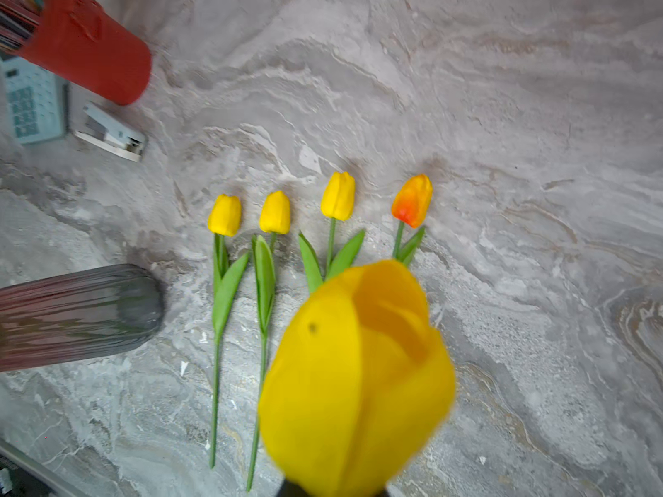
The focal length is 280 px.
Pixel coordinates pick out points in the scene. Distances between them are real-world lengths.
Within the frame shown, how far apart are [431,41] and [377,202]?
159 mm

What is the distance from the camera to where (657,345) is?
22.0 centimetres

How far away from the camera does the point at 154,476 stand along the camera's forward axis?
374 mm

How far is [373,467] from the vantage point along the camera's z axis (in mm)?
68

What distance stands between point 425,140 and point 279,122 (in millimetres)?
168

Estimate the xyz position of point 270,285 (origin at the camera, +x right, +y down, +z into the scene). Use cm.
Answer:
(-6.7, 3.8, 30.6)

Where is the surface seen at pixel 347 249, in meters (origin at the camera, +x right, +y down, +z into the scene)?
(0.016, 0.001, 0.287)

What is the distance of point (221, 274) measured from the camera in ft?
1.09

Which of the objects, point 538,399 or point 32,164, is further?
point 32,164

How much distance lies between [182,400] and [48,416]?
27.4 cm

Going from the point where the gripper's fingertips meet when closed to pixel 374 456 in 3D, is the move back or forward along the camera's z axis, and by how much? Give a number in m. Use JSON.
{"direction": "back", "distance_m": 0.034}

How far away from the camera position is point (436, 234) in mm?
272

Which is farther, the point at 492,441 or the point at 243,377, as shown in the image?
the point at 243,377

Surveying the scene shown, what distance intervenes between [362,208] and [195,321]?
0.25 meters

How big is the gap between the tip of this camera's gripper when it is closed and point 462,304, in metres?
0.21

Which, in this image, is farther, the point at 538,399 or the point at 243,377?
the point at 243,377

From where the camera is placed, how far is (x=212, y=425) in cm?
34.5

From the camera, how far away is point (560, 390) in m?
0.24

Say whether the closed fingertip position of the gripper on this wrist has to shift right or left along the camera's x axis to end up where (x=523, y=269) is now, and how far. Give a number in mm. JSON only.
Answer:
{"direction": "right", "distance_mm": 172}

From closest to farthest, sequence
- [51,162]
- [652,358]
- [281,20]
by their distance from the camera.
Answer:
1. [652,358]
2. [281,20]
3. [51,162]

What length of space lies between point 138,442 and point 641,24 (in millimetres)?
687

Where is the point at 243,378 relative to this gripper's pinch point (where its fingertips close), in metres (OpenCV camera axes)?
(-0.108, 0.096, 0.240)

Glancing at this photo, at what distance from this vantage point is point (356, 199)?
29.7cm

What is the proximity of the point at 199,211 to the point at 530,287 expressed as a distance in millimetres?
375

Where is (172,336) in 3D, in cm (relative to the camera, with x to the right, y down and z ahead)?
(-21.0, 10.8, 37.1)

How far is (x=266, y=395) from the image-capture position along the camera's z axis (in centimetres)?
6.5

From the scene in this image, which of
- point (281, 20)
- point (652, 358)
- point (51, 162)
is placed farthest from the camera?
point (51, 162)
